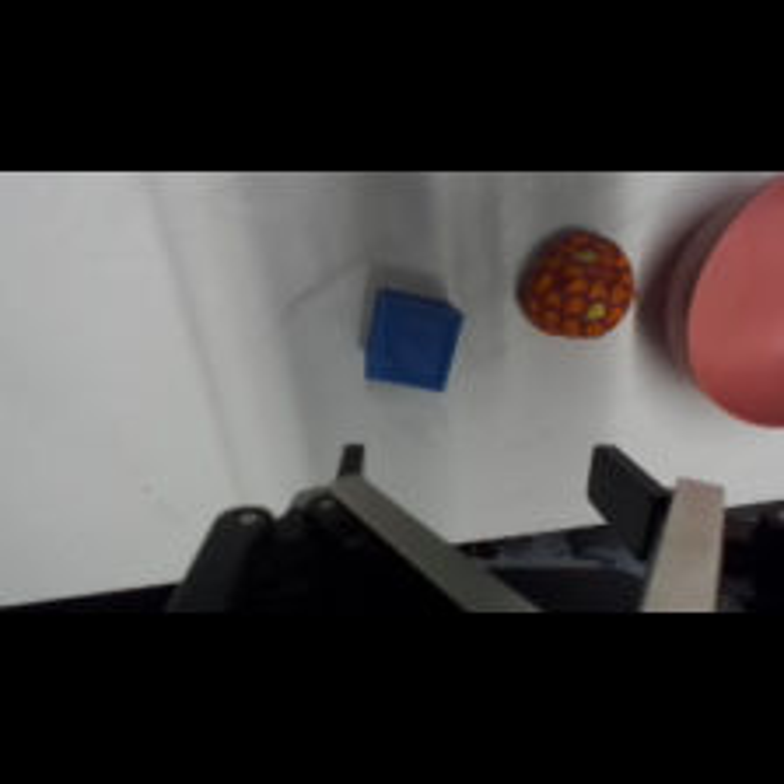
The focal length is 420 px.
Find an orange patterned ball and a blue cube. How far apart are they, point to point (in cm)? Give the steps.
Orange patterned ball: pixel (582, 285), depth ≈ 27.1 cm
Blue cube: pixel (411, 337), depth ≈ 28.0 cm
Difference in the image plane ≈ 11.4 cm
Depth difference = 28.0 - 27.1 = 0.9 cm
Distance = √(difference in the image plane² + depth difference²) = √(11.4² + 0.9²) = 11.4 cm
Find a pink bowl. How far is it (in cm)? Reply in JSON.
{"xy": [726, 306], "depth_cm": 32.7}
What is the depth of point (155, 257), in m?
0.306
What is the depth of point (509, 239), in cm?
31.0
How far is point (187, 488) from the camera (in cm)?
36.9
